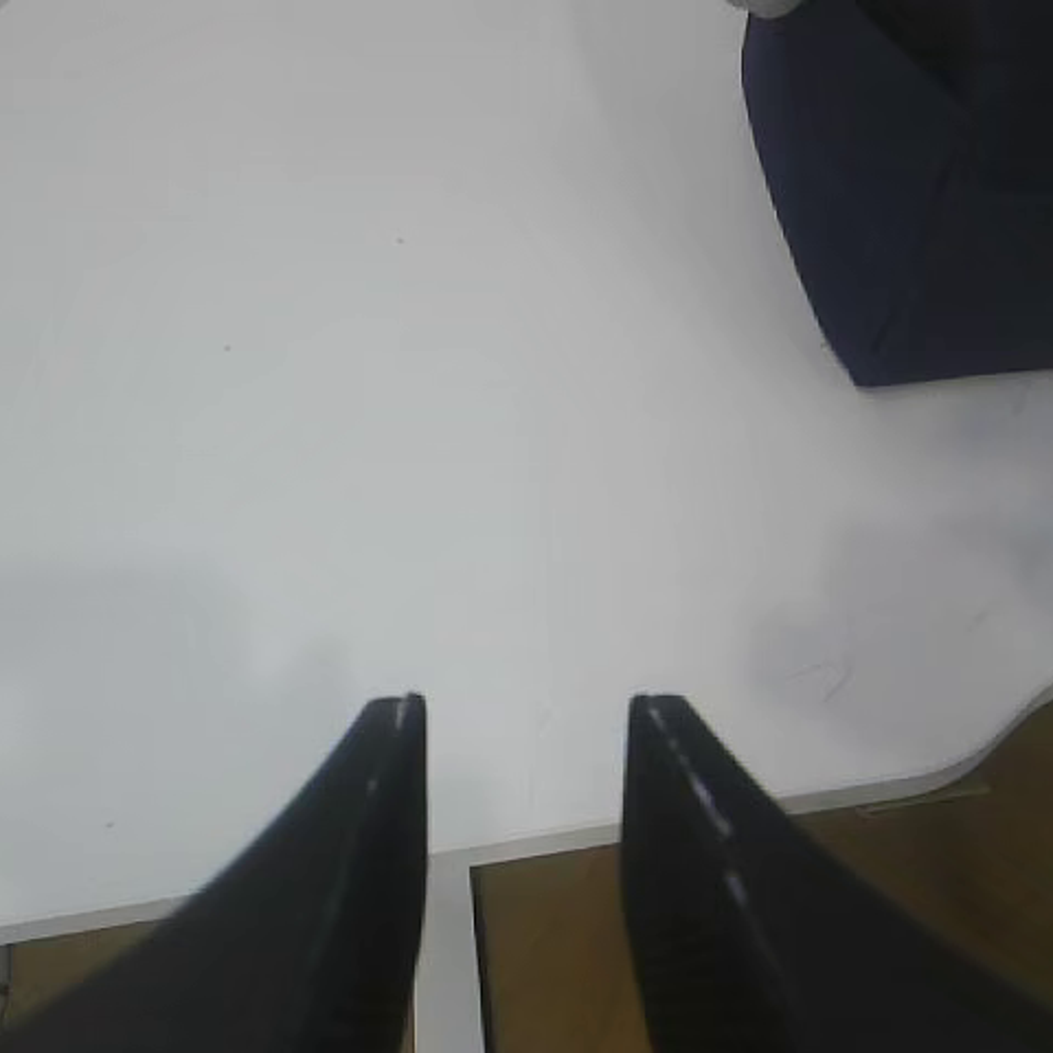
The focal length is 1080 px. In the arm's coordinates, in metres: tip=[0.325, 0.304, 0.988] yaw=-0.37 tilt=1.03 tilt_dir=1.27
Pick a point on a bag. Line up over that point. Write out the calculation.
Bag: at (988, 178)
Spot straight below the gripper: below the picture
Gap right in the picture ≈ 0.126 m
Gap up in the picture ≈ 0.219 m
Picture right, in the arm's axes = (cos(yaw), sin(yaw)) = (cos(-0.37), sin(-0.37)) = (0.932, -0.362)
Picture up, in the arm's axes = (-sin(yaw), cos(yaw)) = (0.362, 0.932)
Move = gap right × picture right + gap up × picture up = 0.126 × (0.932, -0.362) + 0.219 × (0.362, 0.932) = (0.197, 0.158) m
Goal = tip + move = (0.325, 0.304) + (0.197, 0.158) = (0.522, 0.462) m
Length of the move = √(0.197² + 0.158²) = 0.253 m
Lined up to begin with (within 0.02 m)? 0.253 ≥ 0.02, so no
